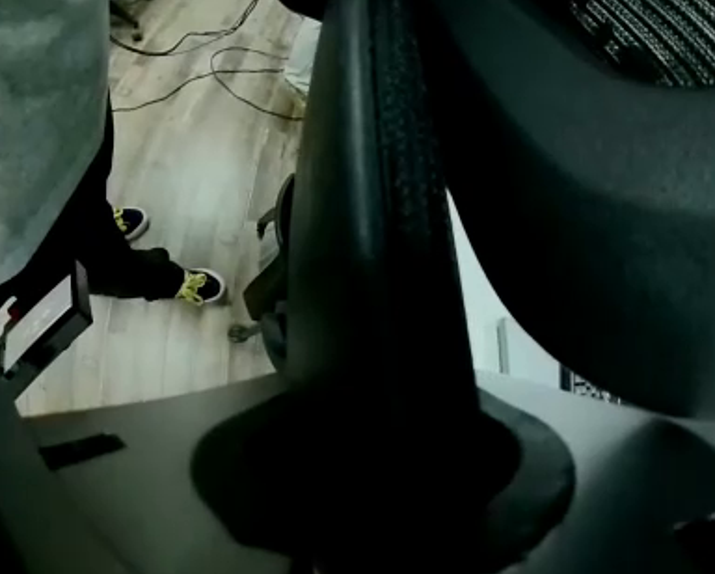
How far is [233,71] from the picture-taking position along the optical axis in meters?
0.990

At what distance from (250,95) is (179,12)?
696mm

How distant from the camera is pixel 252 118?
1015 millimetres

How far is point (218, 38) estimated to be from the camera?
0.961 m

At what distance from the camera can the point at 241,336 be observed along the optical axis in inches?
35.54

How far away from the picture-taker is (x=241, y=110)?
99.8 centimetres

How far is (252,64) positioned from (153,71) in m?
0.455

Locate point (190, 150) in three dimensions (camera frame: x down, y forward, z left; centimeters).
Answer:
(-48.2, 90.7, 64.9)

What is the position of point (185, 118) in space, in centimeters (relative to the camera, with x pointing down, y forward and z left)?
(-62.3, 90.0, 70.9)

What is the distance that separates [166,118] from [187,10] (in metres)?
0.740

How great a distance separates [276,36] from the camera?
1089 mm

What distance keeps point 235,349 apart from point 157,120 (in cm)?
90.6

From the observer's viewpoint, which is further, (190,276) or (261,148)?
(261,148)

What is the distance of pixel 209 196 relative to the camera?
0.930 meters

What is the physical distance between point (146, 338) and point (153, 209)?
42.2 cm

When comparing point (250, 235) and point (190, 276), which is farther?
point (250, 235)

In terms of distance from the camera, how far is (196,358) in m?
0.860

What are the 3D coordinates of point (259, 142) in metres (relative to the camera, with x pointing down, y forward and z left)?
(-0.569, 1.022, 0.415)

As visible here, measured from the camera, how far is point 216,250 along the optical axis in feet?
3.047

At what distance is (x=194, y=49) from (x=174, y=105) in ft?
1.159
